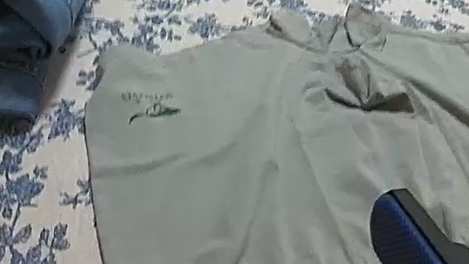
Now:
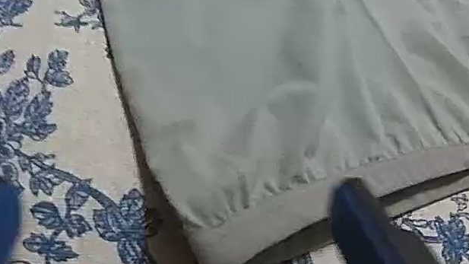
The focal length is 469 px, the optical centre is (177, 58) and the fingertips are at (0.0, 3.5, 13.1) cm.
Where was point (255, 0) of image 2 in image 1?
[206, 169]
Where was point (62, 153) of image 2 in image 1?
out of view
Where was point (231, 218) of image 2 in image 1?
out of view
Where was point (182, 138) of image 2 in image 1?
out of view
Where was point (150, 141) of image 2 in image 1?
out of view
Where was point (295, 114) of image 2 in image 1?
out of view
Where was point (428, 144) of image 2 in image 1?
out of view
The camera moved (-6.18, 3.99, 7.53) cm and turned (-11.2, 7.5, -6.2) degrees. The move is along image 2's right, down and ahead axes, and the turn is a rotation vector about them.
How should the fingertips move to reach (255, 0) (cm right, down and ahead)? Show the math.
Match in image 1: (206, 169)
Lens distortion: small
Without the rotation = (206, 169) rotated by (11.2, -7.5, 6.2) degrees = (138, 75)
Shift in x = 138 - 255 = -117 px
Pixels from centre = 138 - 177 = -39 px
Depth = (focal length * move right - pixels from centre * move ahead) / shift = (469 * (-6.18) - (-39) * 7.53) / (-117) = (-2898.42 - (-293.67)) / (-117) = -2604.75 / (-117) = 22.3 cm
Right of the camera = (x - centre x) * depth / focal length = (255 - 177) * 22.3 / 469 = 3.7 cm
Down from the camera = (y - centre y) * depth / focal length = (0 - 58) * 22.3 / 469 = -2.8 cm
From the fingertips = (right, down, depth) - fingertips = (3.7, -2.8, 22.3) - (0.0, 3.5, 13.1) = (3.7, -6.3, 9.2) cm
Between the fingers? no
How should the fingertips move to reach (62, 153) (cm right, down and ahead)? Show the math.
Match in image 1: out of view, so can't triangulate
Depth by eye ~ 14.8 cm
Right of the camera = (x - centre x) * depth / focal length = (62 - 177) * 14.8 / 469 = -3.6 cm
Down from the camera = (y - centre y) * depth / focal length = (153 - 58) * 14.8 / 469 = 3.0 cm
From the fingertips = (right, down, depth) - fingertips = (-3.6, 3.0, 14.8) - (0.0, 3.5, 13.1) = (-3.6, -0.5, 1.7) cm
Between the fingers? no
